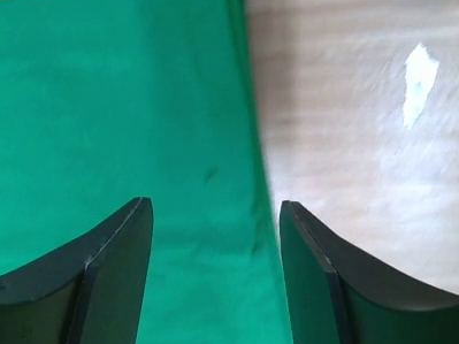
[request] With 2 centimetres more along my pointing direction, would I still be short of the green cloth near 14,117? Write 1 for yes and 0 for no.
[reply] 1
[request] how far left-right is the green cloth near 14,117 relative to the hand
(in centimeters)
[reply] 8.7 centimetres left
